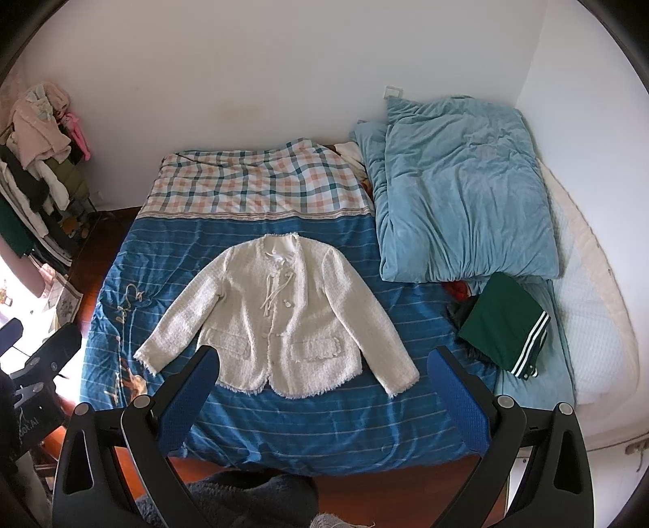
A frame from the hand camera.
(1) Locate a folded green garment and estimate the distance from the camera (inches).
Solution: [503, 321], 27.5 inches
